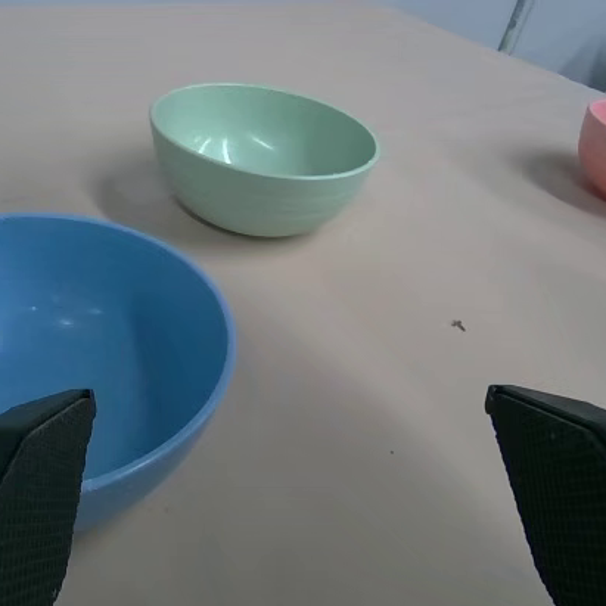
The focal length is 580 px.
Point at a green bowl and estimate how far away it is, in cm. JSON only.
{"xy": [276, 158], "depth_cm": 38.7}
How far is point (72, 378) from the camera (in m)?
0.223
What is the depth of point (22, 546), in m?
0.070
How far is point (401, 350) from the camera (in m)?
0.275
